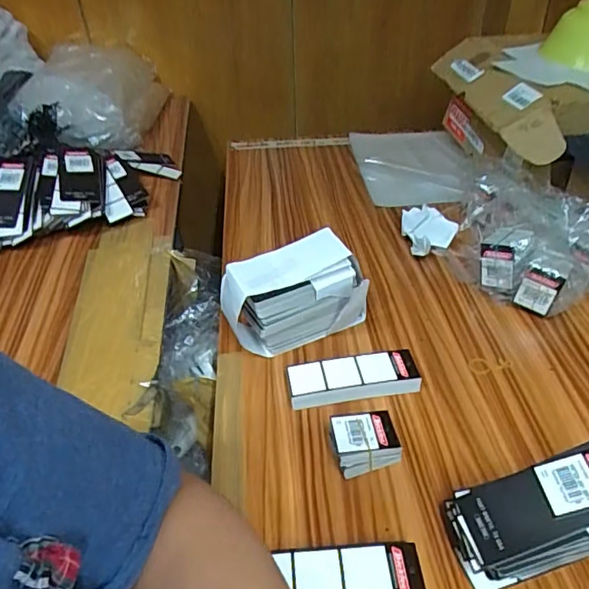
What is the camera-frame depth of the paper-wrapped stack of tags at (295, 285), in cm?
53.1
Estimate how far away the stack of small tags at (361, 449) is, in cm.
43.4
